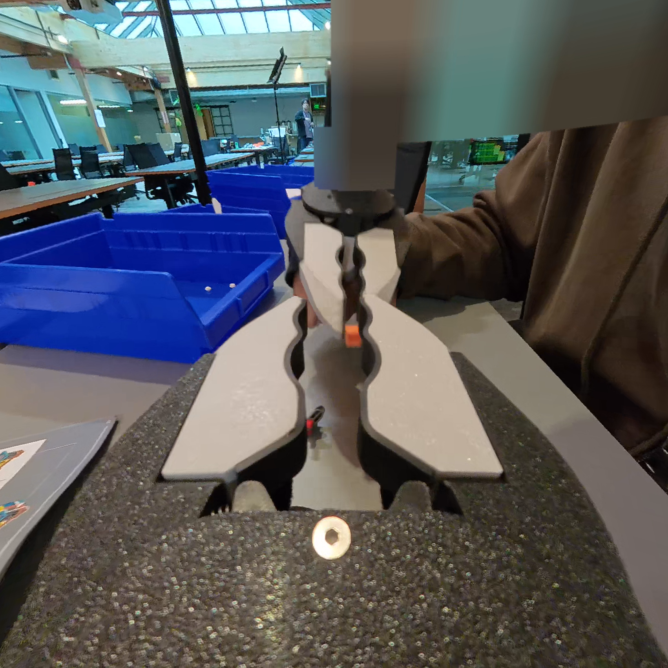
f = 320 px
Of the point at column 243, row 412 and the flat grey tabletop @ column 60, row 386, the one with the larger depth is the flat grey tabletop @ column 60, row 386.
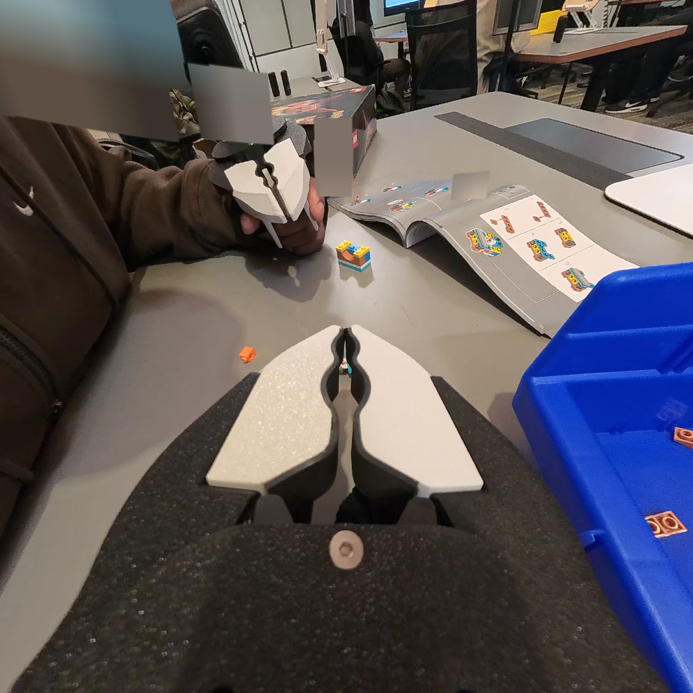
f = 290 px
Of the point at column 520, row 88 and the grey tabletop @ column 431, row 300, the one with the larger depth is the point at column 520, row 88.
